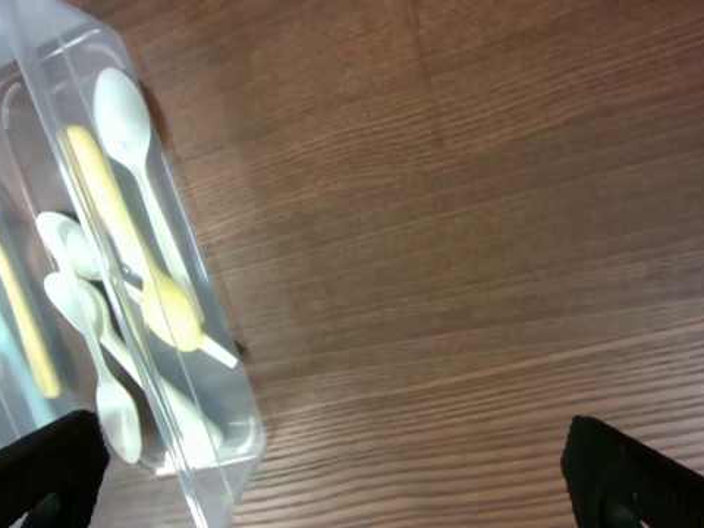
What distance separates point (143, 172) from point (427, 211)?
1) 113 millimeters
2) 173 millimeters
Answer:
2
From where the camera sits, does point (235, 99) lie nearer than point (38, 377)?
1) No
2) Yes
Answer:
2
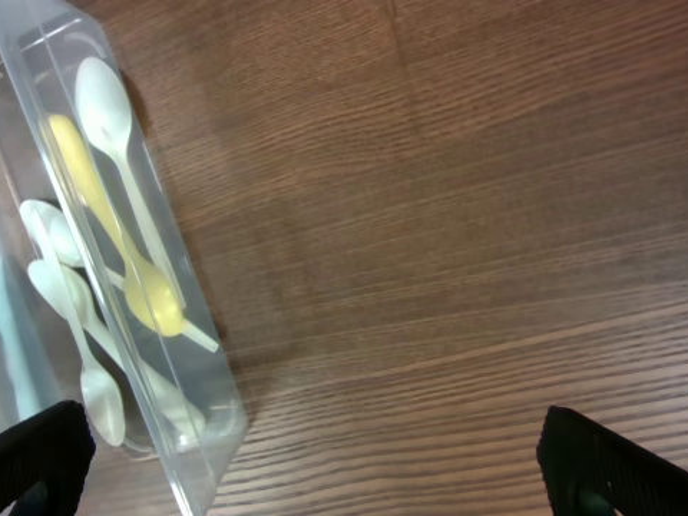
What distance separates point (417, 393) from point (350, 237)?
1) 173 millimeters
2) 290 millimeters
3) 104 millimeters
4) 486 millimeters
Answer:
3
